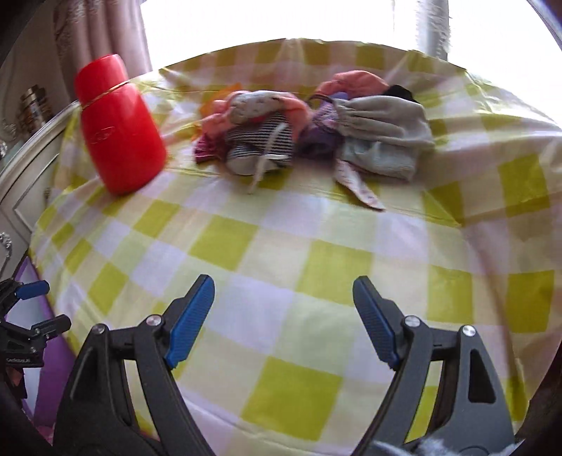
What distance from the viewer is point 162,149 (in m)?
0.313

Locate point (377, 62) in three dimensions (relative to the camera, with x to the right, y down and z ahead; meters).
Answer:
(0.182, -0.304, 0.310)

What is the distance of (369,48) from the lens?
30.5 cm

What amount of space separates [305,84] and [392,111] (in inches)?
8.64

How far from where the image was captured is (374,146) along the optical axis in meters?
0.232

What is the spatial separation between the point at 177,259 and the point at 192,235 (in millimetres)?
30

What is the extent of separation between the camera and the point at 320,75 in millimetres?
357

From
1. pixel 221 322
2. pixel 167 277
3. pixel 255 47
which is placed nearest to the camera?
pixel 221 322

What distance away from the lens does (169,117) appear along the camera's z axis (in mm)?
395

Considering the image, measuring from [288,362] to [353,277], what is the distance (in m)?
0.084

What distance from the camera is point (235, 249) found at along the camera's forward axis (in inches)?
7.59

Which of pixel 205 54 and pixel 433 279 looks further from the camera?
pixel 205 54

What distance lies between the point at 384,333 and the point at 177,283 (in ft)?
0.559

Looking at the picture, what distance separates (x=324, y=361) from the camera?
122 mm

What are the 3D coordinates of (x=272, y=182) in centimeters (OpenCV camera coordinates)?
(-1.4, -4.2, 25.4)

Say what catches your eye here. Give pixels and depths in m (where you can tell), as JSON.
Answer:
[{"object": "red bottle", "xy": [119, 126], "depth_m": 0.222}, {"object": "grey cloth", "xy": [383, 126], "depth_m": 0.226}, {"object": "white dresser", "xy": [20, 175]}, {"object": "yellow checked tablecloth", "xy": [281, 239], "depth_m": 0.197}]

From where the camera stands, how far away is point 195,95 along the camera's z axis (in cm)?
42.5

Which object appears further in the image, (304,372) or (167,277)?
(167,277)
